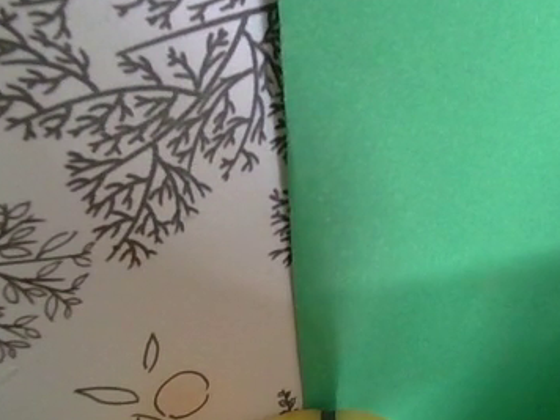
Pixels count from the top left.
measured depth of the spot at pixel <501, 398> = 0.113m.
est. distance the spot at pixel <392, 126> to the spot at pixel <513, 210> = 0.031m.
depth of the spot at pixel <392, 126> = 0.078m.
estimated 3D distance, the spot at pixel <430, 405> to the spot at pixel <304, 206> = 0.049m.
z offset the spot at pixel <430, 405> from the spot at pixel <304, 206> = 0.027m.
nearest pick (the spot at pixel <249, 143>, the spot at pixel <513, 210>) = The spot at pixel <249, 143>.
d(the spot at pixel <249, 143>, the spot at pixel <389, 232>) = 0.026m.
the spot at pixel <389, 232> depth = 0.085m.
